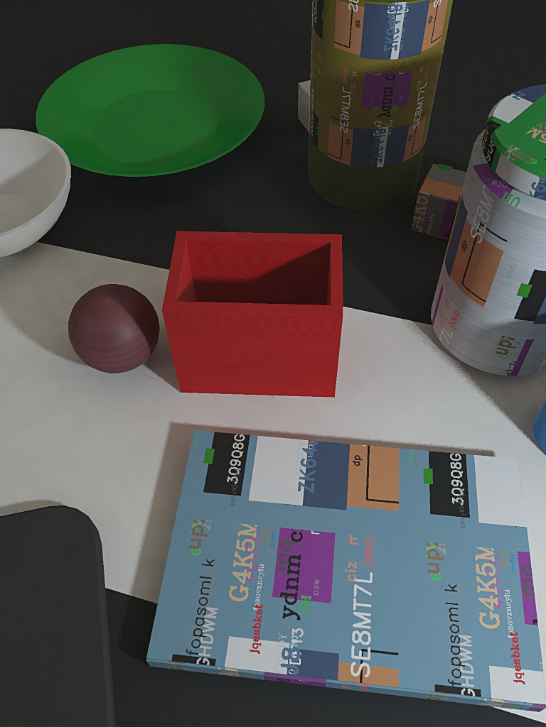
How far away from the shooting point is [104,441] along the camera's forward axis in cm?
40.1

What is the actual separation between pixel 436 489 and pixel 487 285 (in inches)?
4.48

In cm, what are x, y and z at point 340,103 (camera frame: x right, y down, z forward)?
(4.5, -17.3, 45.2)

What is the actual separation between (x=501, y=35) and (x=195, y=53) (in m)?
0.301

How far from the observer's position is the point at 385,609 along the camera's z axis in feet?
1.078

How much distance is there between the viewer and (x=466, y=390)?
0.418 meters

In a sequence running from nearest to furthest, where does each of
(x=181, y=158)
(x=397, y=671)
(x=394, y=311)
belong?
1. (x=397, y=671)
2. (x=394, y=311)
3. (x=181, y=158)

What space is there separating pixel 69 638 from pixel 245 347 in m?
0.172

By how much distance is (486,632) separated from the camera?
321 millimetres

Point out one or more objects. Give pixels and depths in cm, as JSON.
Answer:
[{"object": "ball", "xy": [114, 328], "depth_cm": 38.9}, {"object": "bin", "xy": [255, 331], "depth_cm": 36.9}]

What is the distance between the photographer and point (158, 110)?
592mm

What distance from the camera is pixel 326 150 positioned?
19.29 inches

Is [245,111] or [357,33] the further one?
[245,111]

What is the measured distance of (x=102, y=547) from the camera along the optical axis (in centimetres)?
35.9

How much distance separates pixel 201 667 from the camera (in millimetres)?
315

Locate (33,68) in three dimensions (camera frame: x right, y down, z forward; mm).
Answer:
(-226, -279, 643)

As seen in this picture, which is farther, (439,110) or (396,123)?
(439,110)

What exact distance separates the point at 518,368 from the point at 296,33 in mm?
439
